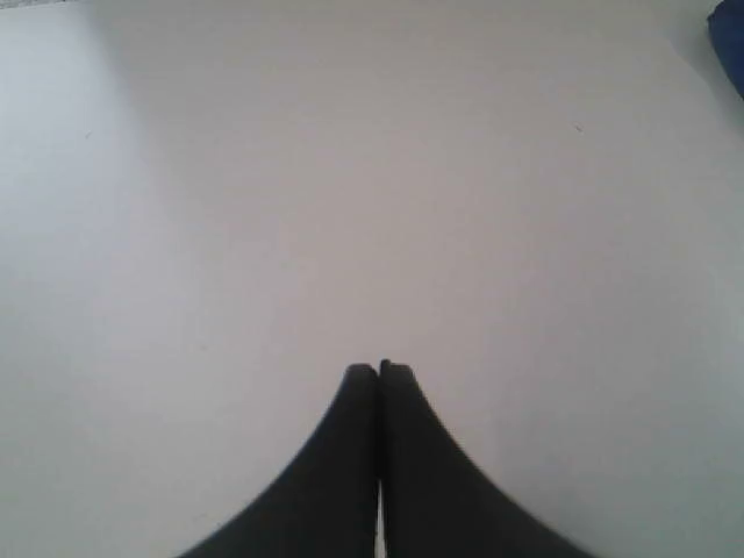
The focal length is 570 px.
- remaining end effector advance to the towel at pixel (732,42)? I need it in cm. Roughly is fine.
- 35 centimetres
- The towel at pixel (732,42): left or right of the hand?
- right
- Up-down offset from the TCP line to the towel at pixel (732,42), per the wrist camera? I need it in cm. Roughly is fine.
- up: 7 centimetres
